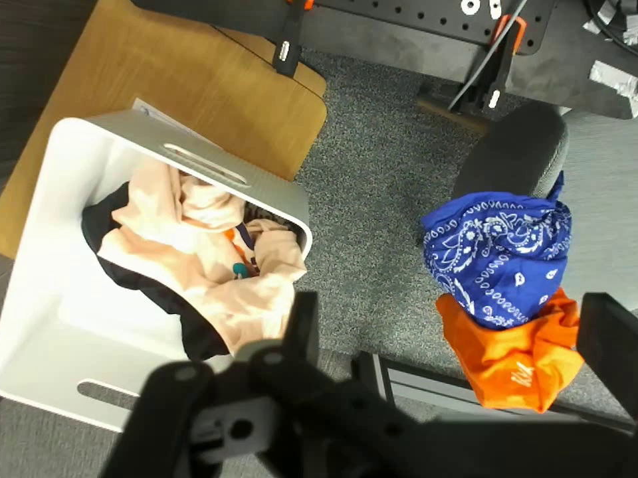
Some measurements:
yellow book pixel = not visible
farther from viewpoint point (x=102, y=451) vs the orange cloth located at (x=520, y=369) = point (x=102, y=451)
camera-to-point (x=214, y=169) distance = 23.4 in
